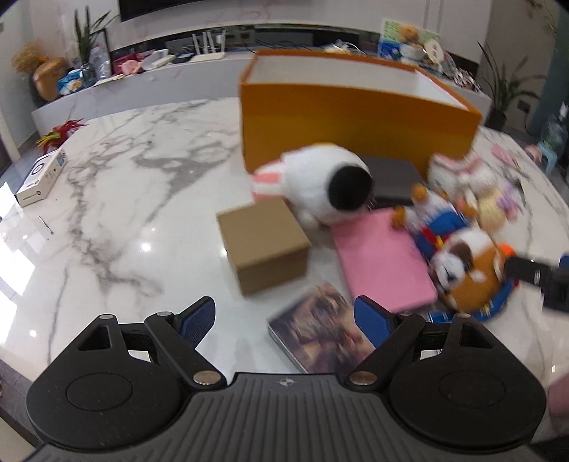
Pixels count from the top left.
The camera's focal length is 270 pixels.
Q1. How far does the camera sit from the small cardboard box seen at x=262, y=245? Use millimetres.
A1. 195 millimetres

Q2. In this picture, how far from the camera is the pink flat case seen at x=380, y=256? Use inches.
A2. 8.5 inches

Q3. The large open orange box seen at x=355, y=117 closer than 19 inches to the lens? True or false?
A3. true

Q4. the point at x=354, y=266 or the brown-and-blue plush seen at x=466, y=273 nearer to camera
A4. the brown-and-blue plush seen at x=466, y=273

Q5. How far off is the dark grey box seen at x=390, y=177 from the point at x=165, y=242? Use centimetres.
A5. 24.9 centimetres

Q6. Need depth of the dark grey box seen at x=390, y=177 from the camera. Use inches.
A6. 10.6 inches

